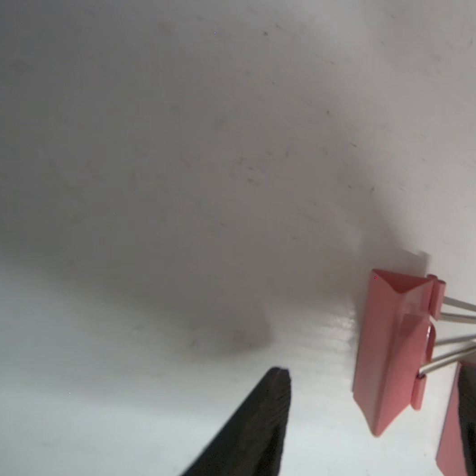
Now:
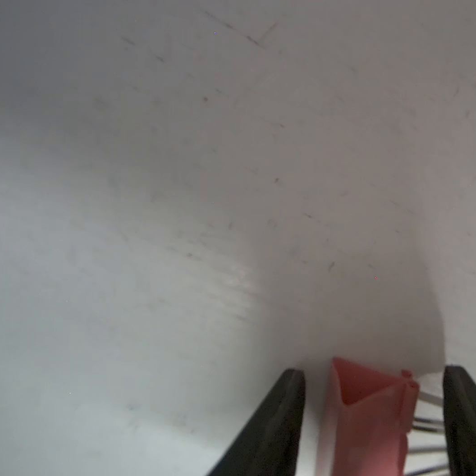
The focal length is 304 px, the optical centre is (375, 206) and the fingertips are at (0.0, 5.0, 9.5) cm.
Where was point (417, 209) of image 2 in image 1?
[438, 141]
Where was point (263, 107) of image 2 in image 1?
[318, 45]
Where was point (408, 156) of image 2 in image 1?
[433, 95]
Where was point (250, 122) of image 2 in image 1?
[306, 58]
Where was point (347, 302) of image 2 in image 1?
[384, 220]
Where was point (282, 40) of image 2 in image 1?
out of view
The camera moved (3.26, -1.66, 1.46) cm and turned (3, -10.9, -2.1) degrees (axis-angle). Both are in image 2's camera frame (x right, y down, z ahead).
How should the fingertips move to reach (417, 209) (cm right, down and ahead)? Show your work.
Match in image 1: (438, 141)
Lens distortion: small
With the camera's turn undone = (438, 141) rotated by (-3, 10.9, 2.1) degrees = (503, 158)
Parallax in x = 503 - 417 = 86 px
Pixels from centre = 503 - 375 = 128 px
Depth = (focal length * move right - pixels from centre * move ahead) / parallax = (304 * 3.26 - 128 * 1.46) / 86 = (991.04 - 186.88) / 86 = 804.16 / 86 = 9.4 cm
Right of the camera = (x - centre x) * depth / focal length = (417 - 375) * 9.4 / 304 = 1.3 cm
Down from the camera = (y - centre y) * depth / focal length = (209 - 206) * 9.4 / 304 = 0.1 cm
From the fingertips = (right, down, depth) - fingertips = (1.3, 0.1, 9.4) - (0.0, 5.0, 9.5) = (1.3, -4.9, -0.1) cm
Between the fingers? no
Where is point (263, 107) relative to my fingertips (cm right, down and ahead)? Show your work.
Match in image 1: (318, 45)
Lens distortion: small
With the camera's turn undone = (318, 45) rotated by (-3, 10.9, 2.1) degrees = (383, 66)
Parallax in x = 383 - 263 = 120 px
Pixels from centre = 383 - 375 = 8 px
Depth = (focal length * move right - pixels from centre * move ahead) / parallax = (304 * 3.26 - 8 * 1.46) / 120 = (991.04 - 11.68) / 120 = 979.36 / 120 = 8.2 cm
Right of the camera ~ -3.0 cm
Down from the camera ~ -2.5 cm
From the fingertips = (right, down, depth) - fingertips = (-3.0, -2.5, 8.2) - (0.0, 5.0, 9.5) = (-3.0, -7.5, -1.3) cm
Between the fingers? no
